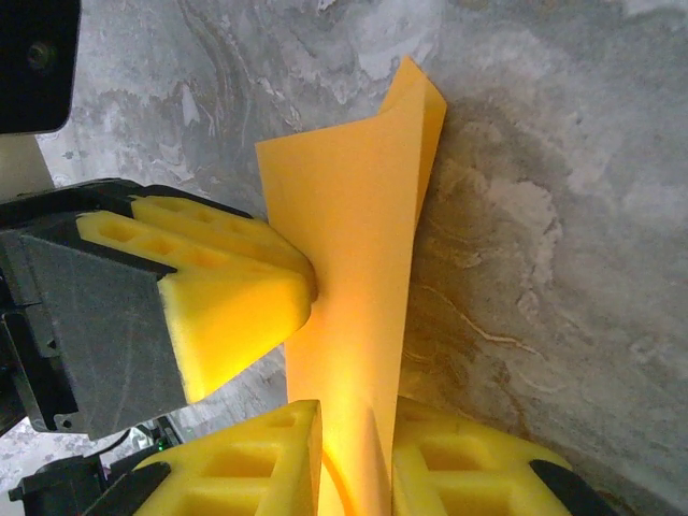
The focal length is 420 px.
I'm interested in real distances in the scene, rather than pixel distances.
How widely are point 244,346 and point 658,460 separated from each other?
0.283 feet

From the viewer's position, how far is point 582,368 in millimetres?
68

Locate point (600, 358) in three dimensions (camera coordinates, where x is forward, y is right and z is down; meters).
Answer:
(0.065, 0.040, 0.016)

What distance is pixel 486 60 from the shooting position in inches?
2.70

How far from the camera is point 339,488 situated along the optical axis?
12.2 cm

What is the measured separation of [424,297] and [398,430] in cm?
3.0

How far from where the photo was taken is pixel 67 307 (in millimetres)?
100

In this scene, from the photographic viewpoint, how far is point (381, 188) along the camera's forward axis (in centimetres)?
8.7

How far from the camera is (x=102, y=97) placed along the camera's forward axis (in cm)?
35.5

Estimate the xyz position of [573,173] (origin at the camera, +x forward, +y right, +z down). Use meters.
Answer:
(0.062, 0.034, -0.013)

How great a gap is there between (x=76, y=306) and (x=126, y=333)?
0.044ft

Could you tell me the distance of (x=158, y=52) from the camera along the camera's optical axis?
0.205m

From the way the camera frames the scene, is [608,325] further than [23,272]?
No

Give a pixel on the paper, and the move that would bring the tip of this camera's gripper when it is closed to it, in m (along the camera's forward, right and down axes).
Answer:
[355,270], offset (0.008, 0.001, -0.033)

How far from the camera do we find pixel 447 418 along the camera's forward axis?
78mm

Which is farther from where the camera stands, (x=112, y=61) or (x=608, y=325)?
(x=112, y=61)

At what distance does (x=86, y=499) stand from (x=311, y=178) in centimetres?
44.0
